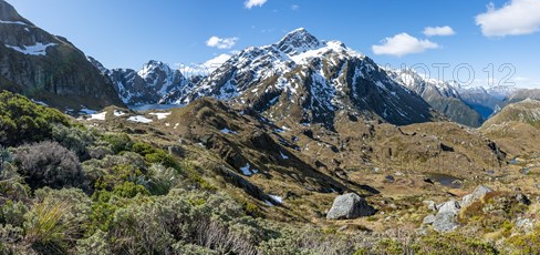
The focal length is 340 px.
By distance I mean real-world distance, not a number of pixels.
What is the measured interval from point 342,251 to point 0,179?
836cm

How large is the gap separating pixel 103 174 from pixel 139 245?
6.31m

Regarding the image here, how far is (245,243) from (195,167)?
27831 millimetres

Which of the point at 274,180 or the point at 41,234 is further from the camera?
the point at 274,180

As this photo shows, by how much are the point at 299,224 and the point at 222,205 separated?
71.9 ft

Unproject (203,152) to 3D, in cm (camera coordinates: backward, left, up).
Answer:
(-6602, 1321, -491)

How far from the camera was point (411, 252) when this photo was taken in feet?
23.7

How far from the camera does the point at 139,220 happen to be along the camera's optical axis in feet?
20.7

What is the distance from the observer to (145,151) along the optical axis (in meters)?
18.4

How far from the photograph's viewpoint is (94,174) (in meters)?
11.1

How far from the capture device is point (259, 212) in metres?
24.8

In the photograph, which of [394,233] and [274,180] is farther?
[274,180]

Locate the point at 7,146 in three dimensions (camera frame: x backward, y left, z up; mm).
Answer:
(-11032, 8903, -660)

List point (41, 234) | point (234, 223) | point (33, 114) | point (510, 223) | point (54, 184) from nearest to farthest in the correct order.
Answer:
point (41, 234)
point (234, 223)
point (54, 184)
point (33, 114)
point (510, 223)

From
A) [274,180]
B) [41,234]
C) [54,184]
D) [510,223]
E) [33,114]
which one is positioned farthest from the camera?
[274,180]

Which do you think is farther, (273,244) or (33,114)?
(33,114)

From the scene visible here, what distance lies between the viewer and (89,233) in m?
6.36

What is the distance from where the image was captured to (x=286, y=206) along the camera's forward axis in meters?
44.6

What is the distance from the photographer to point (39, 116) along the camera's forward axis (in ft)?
44.9

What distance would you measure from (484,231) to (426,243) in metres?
15.2

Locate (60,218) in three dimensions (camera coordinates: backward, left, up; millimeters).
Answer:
(-6367, 4069, -1772)

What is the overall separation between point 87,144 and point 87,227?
8.97m

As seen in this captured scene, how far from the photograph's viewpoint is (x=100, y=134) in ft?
57.6
